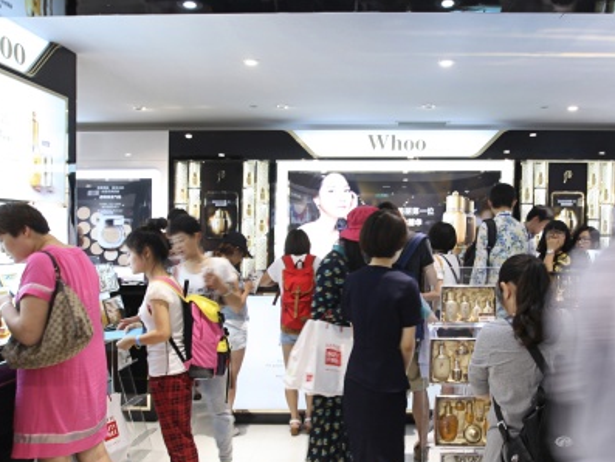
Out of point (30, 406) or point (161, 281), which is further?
point (161, 281)

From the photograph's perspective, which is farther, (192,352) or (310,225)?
(310,225)

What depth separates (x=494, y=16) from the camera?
148 inches

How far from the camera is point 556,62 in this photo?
4.88 m

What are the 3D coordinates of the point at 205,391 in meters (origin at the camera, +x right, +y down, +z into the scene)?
(-0.59, 0.94, 3.56)

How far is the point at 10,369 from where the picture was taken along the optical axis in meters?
2.93

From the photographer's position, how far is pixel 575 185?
7.87m

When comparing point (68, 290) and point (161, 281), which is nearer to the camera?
point (68, 290)

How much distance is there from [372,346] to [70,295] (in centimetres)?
127

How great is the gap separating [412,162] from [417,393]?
16.2ft

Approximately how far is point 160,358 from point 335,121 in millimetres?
5508

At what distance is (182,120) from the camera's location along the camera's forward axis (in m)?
8.17

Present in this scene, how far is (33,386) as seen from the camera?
8.75ft

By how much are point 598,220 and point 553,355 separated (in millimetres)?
6876

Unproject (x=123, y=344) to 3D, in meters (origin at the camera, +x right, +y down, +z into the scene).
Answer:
(-0.95, 0.60, 3.25)

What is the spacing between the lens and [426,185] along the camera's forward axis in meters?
8.32

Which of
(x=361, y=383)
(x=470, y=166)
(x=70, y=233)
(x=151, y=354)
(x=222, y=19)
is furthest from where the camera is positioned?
(x=470, y=166)

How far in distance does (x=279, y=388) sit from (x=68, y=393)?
303 cm

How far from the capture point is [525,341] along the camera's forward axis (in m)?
1.83

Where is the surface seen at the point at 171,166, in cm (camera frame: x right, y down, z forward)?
(-184, -86, 861)

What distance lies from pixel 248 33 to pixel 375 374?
2842 millimetres

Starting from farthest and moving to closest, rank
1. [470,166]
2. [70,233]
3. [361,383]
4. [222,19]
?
[470,166] > [70,233] > [222,19] > [361,383]

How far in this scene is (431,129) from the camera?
8144 millimetres
